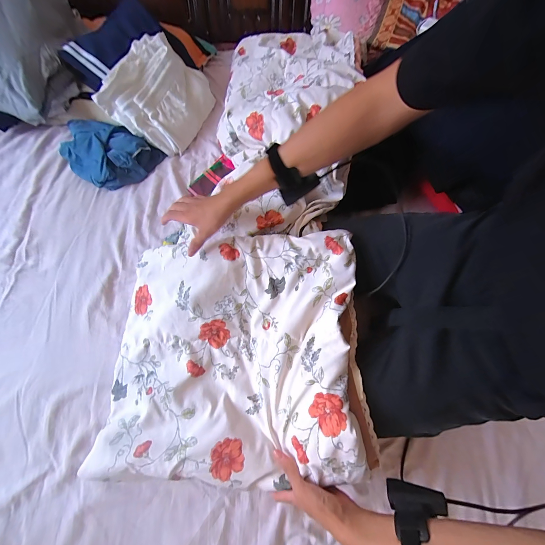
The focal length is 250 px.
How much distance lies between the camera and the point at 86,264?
23.24 inches

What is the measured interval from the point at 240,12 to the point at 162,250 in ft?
2.75

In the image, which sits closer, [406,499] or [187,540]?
[406,499]

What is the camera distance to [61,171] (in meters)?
0.64

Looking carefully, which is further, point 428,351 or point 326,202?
point 326,202

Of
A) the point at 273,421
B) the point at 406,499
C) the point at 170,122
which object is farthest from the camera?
the point at 170,122

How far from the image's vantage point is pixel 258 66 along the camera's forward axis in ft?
2.20

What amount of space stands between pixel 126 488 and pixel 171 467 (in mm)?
162

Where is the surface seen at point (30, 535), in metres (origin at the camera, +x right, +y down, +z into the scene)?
(-0.408, 0.444, 0.429)

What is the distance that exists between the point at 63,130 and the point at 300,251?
0.70 m

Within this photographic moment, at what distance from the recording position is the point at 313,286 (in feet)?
1.52

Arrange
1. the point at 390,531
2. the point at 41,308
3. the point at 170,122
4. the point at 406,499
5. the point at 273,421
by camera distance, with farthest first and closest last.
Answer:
the point at 170,122
the point at 41,308
the point at 273,421
the point at 406,499
the point at 390,531

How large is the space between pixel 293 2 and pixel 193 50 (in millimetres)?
423

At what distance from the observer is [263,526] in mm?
448

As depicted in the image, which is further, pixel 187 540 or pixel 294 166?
pixel 187 540

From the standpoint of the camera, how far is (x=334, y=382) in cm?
38.7

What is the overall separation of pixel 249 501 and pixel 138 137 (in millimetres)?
832

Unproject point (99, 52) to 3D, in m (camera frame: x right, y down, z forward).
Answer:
(-0.405, -0.517, 0.596)

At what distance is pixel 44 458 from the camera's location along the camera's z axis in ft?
1.53

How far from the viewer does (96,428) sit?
0.48 meters

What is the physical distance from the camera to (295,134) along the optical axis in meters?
0.35

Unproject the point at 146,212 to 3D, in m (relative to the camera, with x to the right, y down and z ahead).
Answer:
(-0.320, -0.152, 0.644)

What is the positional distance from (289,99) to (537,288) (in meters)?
0.50
